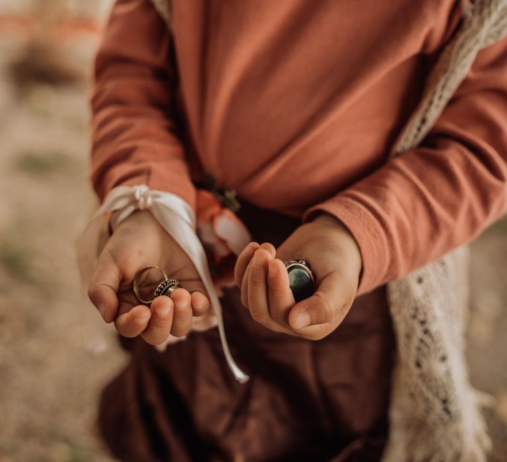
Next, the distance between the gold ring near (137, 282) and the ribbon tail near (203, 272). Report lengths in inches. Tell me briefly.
roughly 1.6 inches
